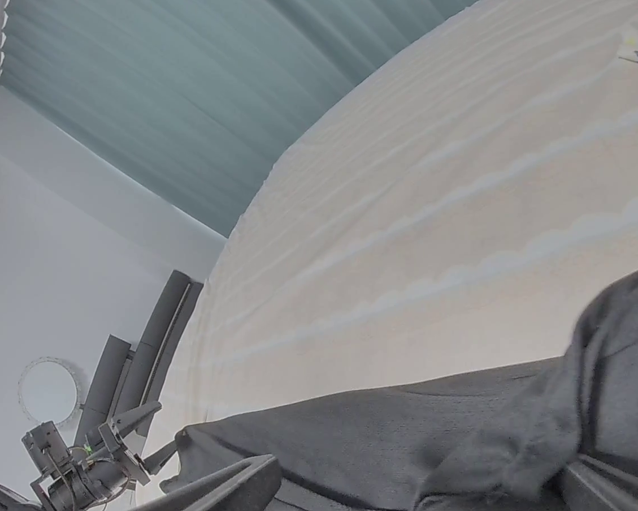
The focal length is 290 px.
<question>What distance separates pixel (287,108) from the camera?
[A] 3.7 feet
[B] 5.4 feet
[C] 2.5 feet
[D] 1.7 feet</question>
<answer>B</answer>
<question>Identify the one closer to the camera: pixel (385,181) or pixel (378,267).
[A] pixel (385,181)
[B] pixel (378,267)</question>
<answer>B</answer>
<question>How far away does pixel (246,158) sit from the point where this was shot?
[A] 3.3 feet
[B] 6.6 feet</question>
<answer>B</answer>
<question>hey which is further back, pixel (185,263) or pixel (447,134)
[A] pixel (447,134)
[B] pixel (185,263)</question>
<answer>B</answer>
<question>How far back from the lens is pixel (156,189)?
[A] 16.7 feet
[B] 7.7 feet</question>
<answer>B</answer>
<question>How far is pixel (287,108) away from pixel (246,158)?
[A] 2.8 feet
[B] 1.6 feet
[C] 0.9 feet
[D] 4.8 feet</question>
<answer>B</answer>
